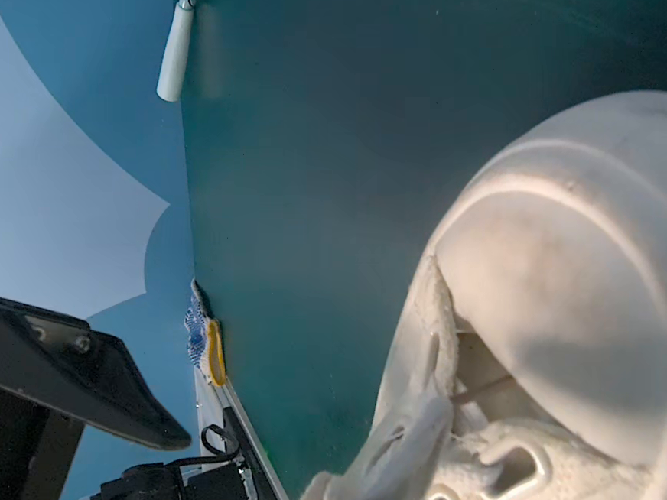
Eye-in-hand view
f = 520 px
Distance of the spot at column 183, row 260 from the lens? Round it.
In camera coordinates, the spot at column 183, row 260 has a depth of 29 in.
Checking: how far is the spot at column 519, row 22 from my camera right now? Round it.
In this image, the depth of the spot at column 519, row 22 is roughly 6 in.
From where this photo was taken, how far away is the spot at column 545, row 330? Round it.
Along the camera's viewing axis, the spot at column 545, row 330 is 4 in out.
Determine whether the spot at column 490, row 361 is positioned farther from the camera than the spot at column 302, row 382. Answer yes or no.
no
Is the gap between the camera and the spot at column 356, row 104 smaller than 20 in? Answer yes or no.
yes
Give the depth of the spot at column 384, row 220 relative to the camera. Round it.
Looking through the camera, the spot at column 384, row 220 is about 10 in away.
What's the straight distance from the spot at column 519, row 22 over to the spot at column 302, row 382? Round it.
The vector from the spot at column 519, row 22 to the spot at column 302, row 382 has a length of 11 in.
